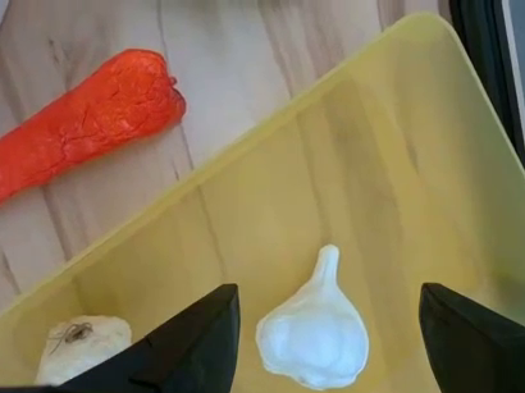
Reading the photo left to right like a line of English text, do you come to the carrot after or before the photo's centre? before
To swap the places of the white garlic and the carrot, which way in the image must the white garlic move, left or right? left
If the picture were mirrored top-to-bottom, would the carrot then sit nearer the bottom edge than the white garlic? yes
